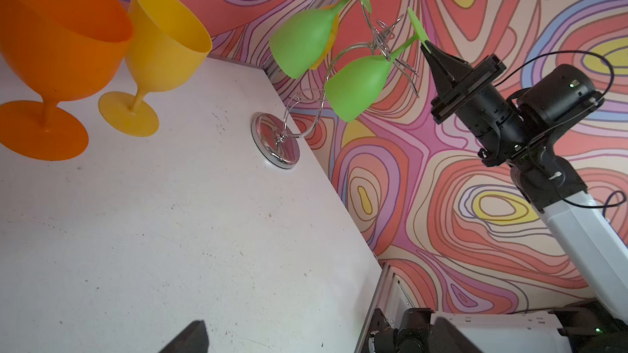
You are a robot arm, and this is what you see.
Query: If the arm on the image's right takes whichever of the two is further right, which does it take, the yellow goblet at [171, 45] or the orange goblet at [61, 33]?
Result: The yellow goblet.
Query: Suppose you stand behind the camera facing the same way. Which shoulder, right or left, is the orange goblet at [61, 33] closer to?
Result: Left.
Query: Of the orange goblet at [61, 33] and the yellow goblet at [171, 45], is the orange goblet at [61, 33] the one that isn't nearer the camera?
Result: No.
